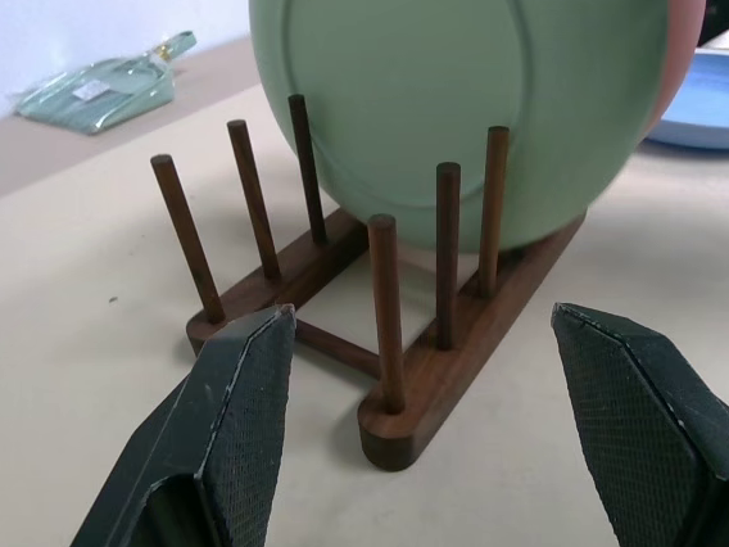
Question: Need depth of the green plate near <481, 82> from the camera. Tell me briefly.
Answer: 0.189 m.

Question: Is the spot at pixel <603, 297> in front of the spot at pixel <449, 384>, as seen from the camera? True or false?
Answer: False

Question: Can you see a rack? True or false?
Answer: True

